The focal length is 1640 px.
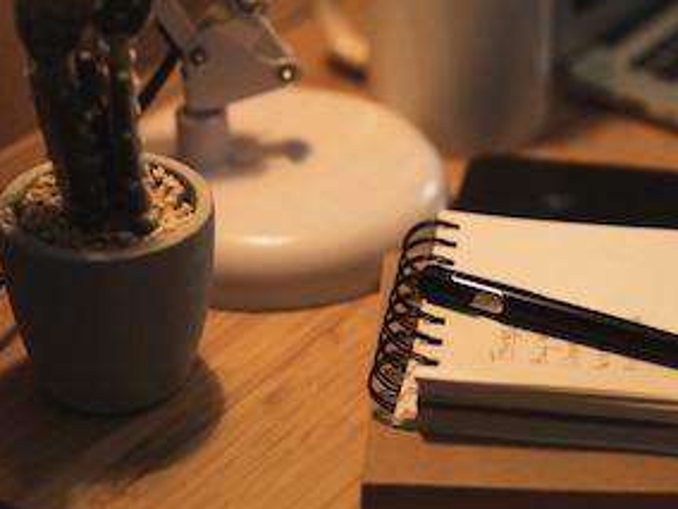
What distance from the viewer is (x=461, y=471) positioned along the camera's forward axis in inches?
28.7

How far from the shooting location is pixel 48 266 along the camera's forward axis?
738mm

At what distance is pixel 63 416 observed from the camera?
2.68ft

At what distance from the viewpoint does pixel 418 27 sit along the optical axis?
99 cm

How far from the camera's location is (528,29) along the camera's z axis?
992mm

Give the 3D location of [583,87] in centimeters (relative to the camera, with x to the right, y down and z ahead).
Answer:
(16, -11, 107)

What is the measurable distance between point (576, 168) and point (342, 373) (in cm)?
22

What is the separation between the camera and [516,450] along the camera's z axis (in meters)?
0.74

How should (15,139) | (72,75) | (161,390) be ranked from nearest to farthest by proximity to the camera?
(72,75)
(161,390)
(15,139)

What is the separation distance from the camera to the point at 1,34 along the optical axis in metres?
0.96

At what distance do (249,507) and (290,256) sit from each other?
0.17 meters

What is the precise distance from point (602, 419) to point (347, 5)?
1.78ft

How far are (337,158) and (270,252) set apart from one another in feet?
0.29

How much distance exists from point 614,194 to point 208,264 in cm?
28

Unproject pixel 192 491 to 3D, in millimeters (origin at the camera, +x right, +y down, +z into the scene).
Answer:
(-68, 109, 766)

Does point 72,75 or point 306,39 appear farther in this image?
point 306,39

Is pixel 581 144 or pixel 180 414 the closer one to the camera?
pixel 180 414

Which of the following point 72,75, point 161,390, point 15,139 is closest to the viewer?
point 72,75

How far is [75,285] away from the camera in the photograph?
741 millimetres

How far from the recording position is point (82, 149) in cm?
71

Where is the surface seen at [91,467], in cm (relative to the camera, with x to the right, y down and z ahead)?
(-12, 10, 78)

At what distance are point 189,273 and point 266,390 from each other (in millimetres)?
94

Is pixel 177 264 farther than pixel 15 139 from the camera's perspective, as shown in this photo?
No
